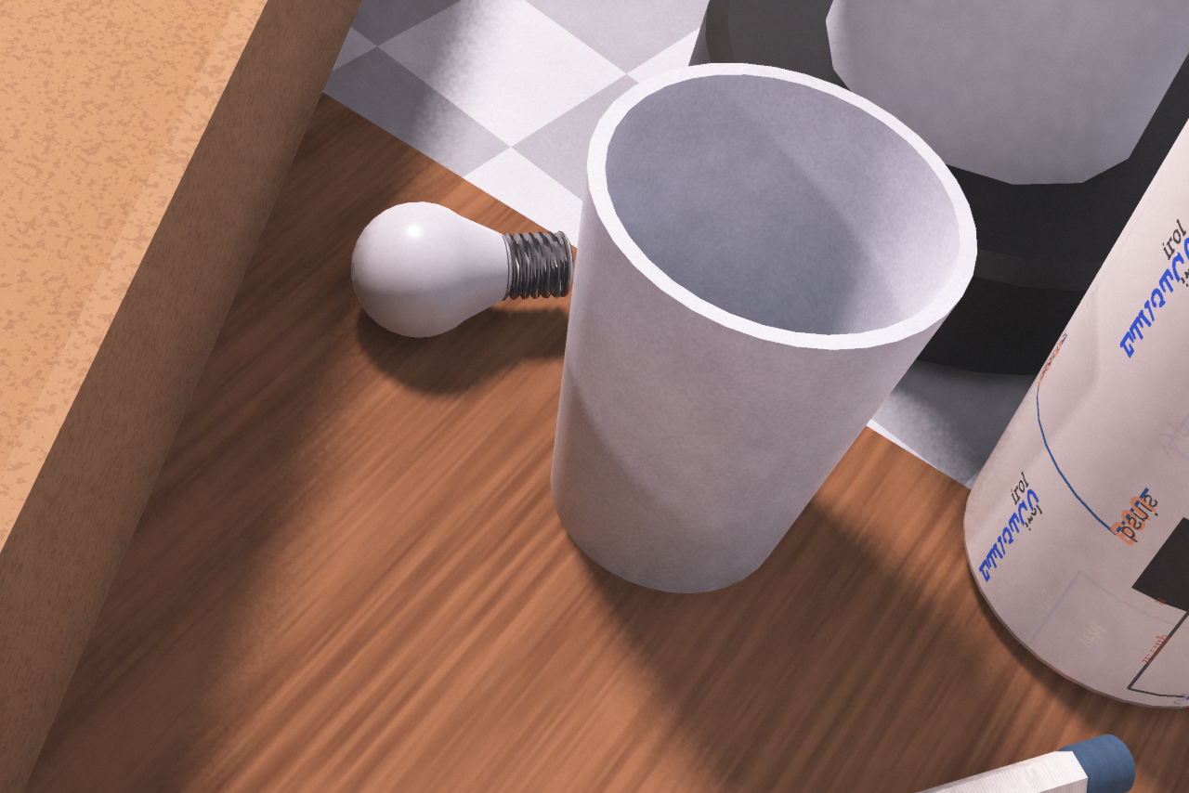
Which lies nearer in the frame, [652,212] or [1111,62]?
[652,212]

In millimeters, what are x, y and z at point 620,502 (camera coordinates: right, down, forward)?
(5, 19, 345)

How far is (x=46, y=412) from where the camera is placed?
26.7 centimetres

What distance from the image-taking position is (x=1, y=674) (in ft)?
0.89

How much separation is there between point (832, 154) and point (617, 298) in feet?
0.19

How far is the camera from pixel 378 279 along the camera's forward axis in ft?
1.22

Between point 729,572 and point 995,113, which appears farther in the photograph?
point 995,113

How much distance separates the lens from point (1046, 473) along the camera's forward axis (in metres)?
0.35

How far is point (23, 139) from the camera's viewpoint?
39.9 centimetres

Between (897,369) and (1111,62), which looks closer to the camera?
(897,369)

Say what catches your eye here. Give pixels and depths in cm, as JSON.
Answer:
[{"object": "cup", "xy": [764, 242], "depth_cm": 36.0}]

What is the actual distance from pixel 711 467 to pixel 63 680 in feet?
0.37

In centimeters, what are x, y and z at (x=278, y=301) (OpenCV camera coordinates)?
(-6.4, -1.9, 38.9)

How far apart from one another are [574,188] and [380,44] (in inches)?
2.37

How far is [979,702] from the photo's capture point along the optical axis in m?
0.36

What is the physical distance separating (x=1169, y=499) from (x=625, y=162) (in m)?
0.11

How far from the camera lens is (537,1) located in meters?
0.47

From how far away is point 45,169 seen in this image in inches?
15.56
